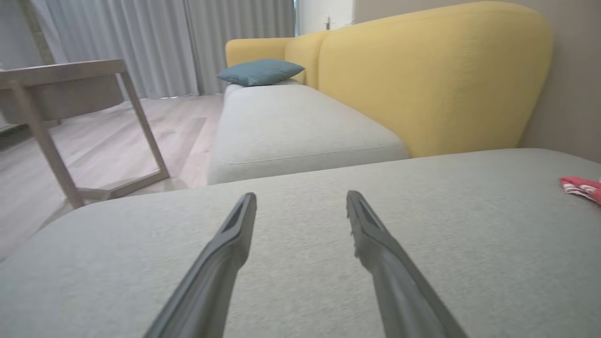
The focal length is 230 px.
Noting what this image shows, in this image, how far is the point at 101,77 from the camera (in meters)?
0.752

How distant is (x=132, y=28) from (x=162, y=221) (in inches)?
148.67

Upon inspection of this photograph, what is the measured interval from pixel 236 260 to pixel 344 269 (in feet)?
0.551

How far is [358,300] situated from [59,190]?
155.1 cm

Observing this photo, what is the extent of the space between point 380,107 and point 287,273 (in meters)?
0.759

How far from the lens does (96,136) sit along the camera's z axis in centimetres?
182.7

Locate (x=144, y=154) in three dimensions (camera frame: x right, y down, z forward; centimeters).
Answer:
(-101.2, -15.9, 146.4)

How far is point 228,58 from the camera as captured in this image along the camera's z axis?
8.256ft

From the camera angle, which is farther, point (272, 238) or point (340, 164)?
point (340, 164)

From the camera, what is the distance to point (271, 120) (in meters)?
0.723

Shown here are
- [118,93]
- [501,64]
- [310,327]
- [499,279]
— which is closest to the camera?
[310,327]

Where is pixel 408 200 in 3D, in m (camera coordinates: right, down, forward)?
(0.150, 0.029, 0.315)

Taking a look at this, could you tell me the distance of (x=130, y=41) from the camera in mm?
2887

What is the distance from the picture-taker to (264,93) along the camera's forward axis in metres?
1.156

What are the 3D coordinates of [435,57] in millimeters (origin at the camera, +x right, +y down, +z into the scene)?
(343, -308, 567)

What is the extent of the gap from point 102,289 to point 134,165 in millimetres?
1376

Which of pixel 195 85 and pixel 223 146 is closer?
pixel 223 146

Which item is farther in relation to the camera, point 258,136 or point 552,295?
point 258,136

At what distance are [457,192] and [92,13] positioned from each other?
4.188m

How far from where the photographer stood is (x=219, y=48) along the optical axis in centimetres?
316.3

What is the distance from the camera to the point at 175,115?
2347 mm

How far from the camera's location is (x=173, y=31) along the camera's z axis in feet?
9.628

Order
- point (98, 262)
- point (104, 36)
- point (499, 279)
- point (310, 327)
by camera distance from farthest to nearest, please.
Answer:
point (104, 36)
point (98, 262)
point (499, 279)
point (310, 327)
